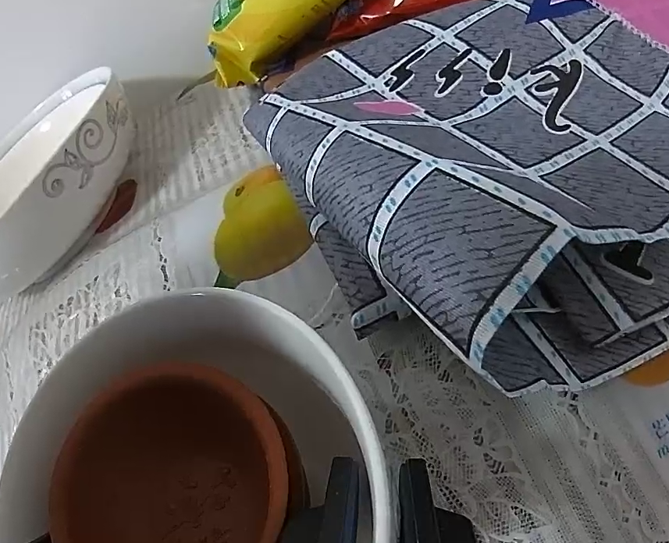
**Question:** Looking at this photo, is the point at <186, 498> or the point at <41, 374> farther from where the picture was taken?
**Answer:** the point at <41, 374>

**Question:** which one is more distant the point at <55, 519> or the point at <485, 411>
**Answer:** the point at <485, 411>

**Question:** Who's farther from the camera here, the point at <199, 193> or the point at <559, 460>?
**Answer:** the point at <199, 193>

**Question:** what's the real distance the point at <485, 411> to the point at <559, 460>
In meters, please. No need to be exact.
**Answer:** 0.03 m

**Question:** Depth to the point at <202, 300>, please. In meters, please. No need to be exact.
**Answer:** 0.13 m

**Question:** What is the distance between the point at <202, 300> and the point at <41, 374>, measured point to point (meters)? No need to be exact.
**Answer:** 0.17 m

